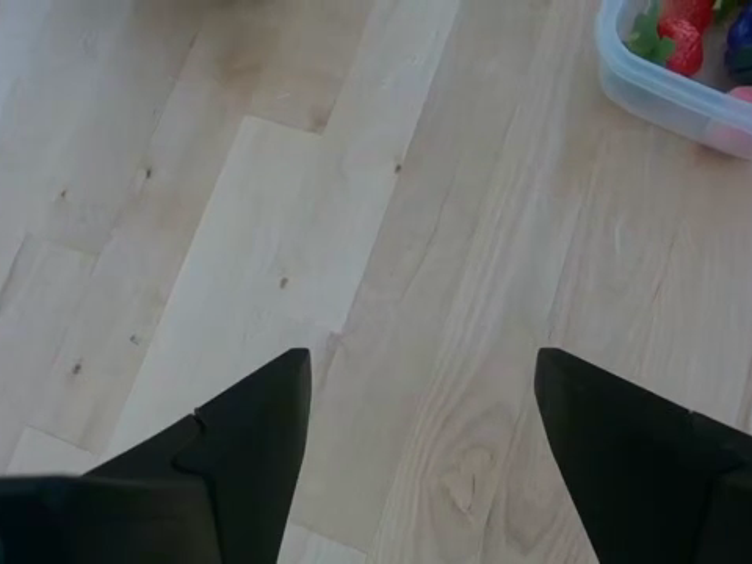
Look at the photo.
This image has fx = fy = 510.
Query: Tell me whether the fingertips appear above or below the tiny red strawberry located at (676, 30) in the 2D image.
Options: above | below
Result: below
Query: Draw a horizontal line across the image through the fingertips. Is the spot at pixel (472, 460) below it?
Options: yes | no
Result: yes
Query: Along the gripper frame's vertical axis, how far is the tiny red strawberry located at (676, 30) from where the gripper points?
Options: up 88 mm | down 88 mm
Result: up 88 mm
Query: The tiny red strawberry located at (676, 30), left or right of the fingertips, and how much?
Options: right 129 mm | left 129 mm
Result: right 129 mm
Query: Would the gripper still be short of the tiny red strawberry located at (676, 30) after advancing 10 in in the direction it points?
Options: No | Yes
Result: No
